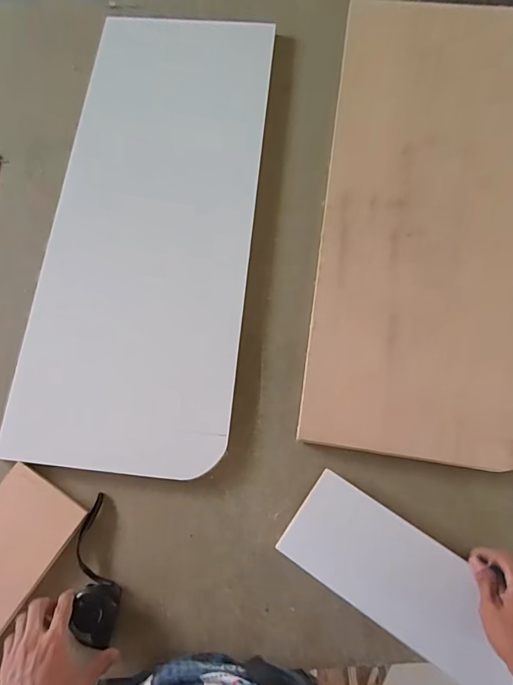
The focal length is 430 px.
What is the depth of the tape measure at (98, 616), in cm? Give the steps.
Opposite edges: (104, 581), (91, 649)
True span: about 8.7 cm
Span in the image = sqrt((104 - 91)^2 + (649 - 581)^2) = 69 px
Depth = focal length * true span / span in the image = 430 * 8.7 / 69 = 54.2 cm
